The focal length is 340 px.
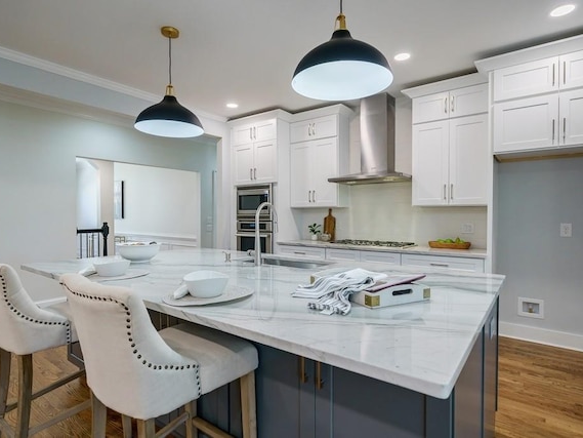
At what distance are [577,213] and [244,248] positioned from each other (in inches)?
140

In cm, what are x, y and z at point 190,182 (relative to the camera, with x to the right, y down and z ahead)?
(-191, -70, 653)

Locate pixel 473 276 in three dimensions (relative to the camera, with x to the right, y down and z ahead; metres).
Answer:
(0.96, 0.30, 1.79)

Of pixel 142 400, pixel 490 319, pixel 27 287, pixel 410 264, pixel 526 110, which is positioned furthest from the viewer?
pixel 27 287

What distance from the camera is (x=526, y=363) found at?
105 inches

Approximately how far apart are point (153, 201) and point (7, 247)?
10.6 feet

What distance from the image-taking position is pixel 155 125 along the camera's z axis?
2665 mm

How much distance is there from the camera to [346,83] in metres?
1.85

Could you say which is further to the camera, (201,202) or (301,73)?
(201,202)

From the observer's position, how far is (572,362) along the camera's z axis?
8.86 ft

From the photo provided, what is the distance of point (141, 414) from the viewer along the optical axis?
1.03 metres

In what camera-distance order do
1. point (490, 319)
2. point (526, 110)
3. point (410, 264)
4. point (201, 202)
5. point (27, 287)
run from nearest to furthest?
point (490, 319), point (526, 110), point (410, 264), point (27, 287), point (201, 202)

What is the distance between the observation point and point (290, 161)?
456cm

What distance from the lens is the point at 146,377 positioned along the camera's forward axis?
3.31 ft

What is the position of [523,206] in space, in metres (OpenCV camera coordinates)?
(2.17, -0.11, 3.19)

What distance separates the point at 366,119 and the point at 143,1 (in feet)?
8.10

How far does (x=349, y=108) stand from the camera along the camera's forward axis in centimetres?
431

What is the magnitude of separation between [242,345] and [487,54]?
3141 mm

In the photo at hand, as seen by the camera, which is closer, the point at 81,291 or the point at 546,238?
the point at 81,291

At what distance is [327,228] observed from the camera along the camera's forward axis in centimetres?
449

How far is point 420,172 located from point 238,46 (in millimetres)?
2128

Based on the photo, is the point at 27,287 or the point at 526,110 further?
the point at 27,287

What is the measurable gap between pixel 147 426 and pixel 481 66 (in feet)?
11.3
